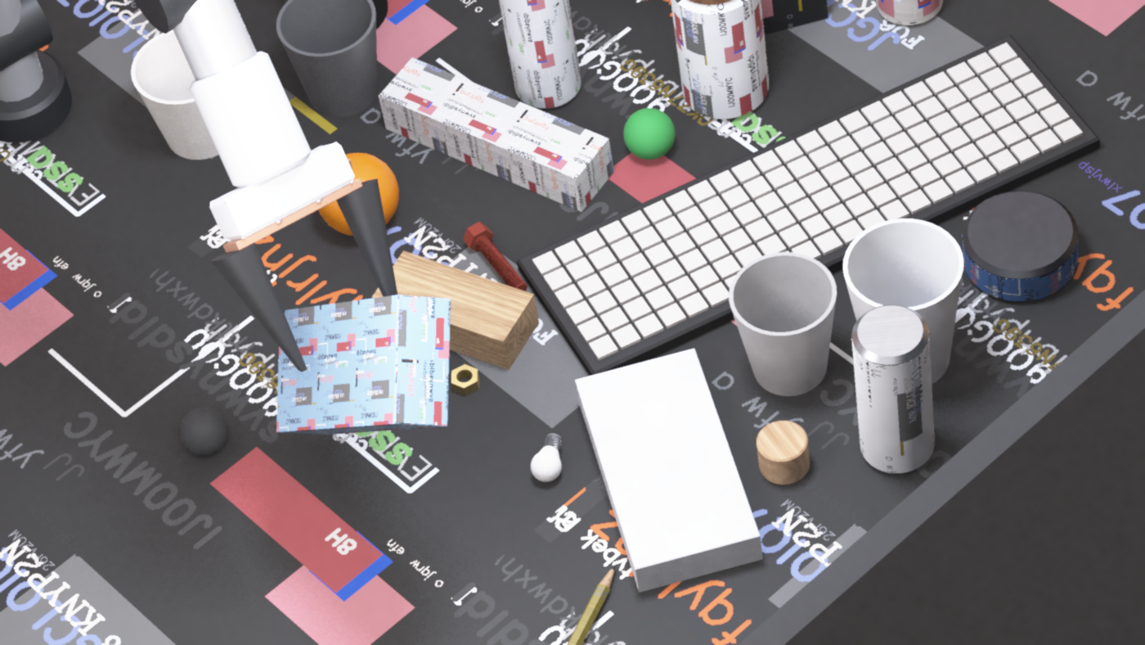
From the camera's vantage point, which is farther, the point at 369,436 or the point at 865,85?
the point at 865,85

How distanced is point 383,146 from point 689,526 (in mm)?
472

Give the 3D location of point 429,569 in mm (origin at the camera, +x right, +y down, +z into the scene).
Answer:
(-102, 176, 2441)

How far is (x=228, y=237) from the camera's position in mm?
2302

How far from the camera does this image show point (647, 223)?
259.8cm

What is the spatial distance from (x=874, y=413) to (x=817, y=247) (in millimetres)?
213

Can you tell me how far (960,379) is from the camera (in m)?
2.494

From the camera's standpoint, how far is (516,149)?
2629 mm

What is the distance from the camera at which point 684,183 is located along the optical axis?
8.614 feet

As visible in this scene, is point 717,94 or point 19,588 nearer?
point 19,588

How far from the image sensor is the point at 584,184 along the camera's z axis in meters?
2.621

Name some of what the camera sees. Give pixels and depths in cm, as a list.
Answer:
- box [497, 134]: 264.1 cm

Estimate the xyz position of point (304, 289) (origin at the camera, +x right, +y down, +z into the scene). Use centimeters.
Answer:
(-20.5, -2.5, 261.8)

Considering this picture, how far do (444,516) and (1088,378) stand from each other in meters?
0.561

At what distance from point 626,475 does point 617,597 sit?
0.295 ft

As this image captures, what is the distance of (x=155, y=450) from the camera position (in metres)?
2.536

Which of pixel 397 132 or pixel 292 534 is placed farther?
pixel 397 132

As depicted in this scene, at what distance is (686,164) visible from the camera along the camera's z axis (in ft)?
8.709
